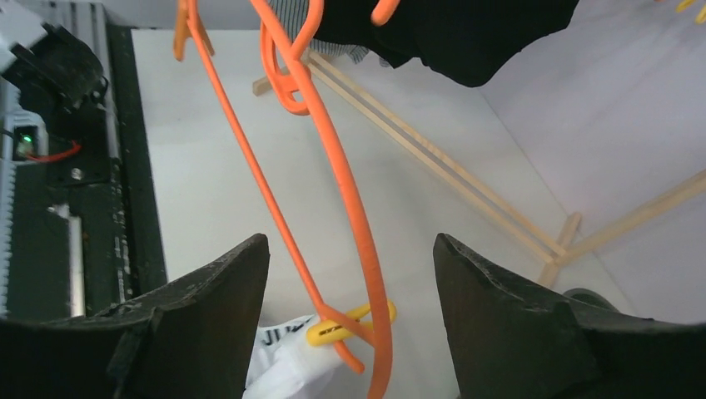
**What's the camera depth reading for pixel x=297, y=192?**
562 millimeters.

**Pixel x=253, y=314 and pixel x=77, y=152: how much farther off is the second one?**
368 millimeters.

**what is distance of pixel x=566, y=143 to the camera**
675 millimeters.

